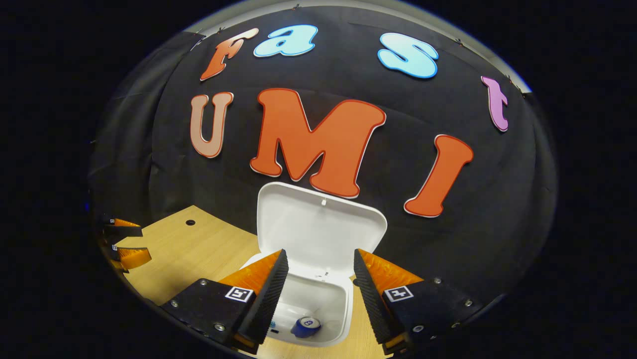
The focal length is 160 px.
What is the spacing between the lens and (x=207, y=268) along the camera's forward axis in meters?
0.410

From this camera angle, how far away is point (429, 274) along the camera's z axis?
0.504 metres

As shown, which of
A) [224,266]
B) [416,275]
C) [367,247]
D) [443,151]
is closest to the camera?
[367,247]

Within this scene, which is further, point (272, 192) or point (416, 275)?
point (416, 275)

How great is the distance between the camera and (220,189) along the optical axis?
60.0 cm

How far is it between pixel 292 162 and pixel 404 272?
16.35 inches

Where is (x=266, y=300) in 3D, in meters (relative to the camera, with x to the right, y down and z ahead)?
(-0.032, 0.080, 0.068)

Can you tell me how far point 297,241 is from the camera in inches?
9.29

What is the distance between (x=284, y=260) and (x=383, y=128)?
0.381m

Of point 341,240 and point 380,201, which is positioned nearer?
point 341,240

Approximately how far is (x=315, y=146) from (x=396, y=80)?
309 mm

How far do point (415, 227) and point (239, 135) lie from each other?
0.690 m

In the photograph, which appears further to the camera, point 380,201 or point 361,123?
point 380,201

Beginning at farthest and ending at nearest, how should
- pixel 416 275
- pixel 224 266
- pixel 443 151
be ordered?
1. pixel 416 275
2. pixel 224 266
3. pixel 443 151

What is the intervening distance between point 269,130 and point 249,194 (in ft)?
0.936

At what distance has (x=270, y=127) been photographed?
1.378 ft

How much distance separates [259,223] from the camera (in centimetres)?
24.3

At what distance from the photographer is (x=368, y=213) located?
0.191 m

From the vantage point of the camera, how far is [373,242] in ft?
0.664

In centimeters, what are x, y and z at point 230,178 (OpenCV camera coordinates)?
(-34.9, -2.7, 55.4)

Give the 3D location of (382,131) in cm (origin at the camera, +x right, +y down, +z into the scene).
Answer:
(16.0, -15.3, 36.0)

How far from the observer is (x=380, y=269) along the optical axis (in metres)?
0.099

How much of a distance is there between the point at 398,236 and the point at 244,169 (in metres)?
0.603
